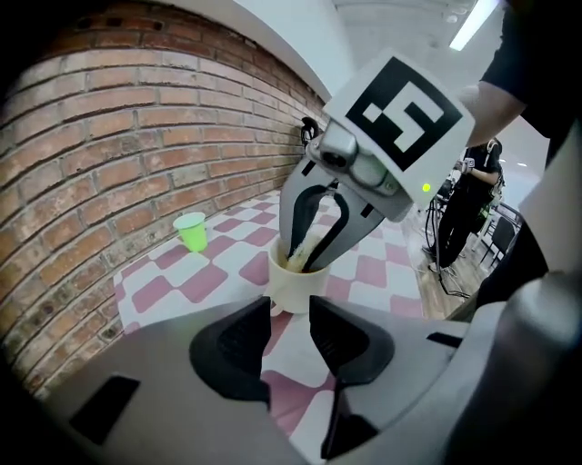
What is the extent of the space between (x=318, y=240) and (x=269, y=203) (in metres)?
0.44

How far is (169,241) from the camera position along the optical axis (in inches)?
12.83

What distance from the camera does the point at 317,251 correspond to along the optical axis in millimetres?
145

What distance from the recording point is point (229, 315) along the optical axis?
0.08 metres

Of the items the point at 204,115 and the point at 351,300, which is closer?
the point at 351,300

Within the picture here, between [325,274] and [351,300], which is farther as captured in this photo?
[351,300]

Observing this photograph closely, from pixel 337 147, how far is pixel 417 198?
6.1cm

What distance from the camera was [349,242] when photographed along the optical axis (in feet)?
0.42

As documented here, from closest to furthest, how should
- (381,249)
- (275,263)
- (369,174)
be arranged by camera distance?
(369,174) → (275,263) → (381,249)

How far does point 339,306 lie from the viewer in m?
0.09

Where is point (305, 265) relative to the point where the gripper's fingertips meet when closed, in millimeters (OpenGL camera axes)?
(7, 14, -45)

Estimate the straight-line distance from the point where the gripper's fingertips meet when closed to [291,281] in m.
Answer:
0.04

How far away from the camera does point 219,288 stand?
0.722 feet

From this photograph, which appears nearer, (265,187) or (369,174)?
(369,174)

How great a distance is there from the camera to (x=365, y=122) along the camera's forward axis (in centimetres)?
6.7

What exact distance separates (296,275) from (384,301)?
18.4cm

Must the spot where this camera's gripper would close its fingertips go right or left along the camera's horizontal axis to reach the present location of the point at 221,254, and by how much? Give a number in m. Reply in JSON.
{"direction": "left", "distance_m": 0.170}

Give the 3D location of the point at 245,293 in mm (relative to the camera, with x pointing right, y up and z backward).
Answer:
(-79, -106, -215)

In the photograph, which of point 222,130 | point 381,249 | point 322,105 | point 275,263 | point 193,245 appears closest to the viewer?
point 275,263

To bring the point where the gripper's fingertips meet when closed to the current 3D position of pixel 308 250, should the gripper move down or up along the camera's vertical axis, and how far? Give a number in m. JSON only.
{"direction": "up", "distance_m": 0.033}

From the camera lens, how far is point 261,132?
54.2 cm

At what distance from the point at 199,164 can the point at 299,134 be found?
2.436 feet

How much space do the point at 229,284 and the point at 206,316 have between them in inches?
6.96

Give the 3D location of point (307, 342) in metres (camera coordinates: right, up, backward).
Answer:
(0.021, -0.147, -0.152)

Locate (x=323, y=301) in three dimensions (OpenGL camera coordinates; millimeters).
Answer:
(25, -56, -101)

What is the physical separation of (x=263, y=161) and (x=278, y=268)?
0.61 m

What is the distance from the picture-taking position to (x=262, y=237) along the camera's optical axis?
1.183 ft
